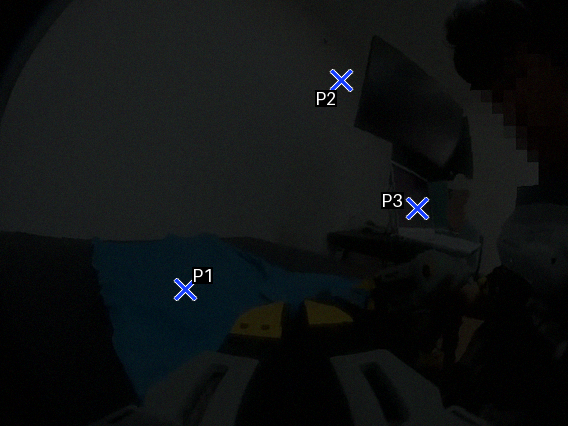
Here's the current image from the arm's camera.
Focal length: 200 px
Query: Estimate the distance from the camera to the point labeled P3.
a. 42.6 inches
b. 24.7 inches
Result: b
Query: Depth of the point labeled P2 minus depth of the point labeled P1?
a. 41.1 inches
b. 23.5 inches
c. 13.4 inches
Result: a
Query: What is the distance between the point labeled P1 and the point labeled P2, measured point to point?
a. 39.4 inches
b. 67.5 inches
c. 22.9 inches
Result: b
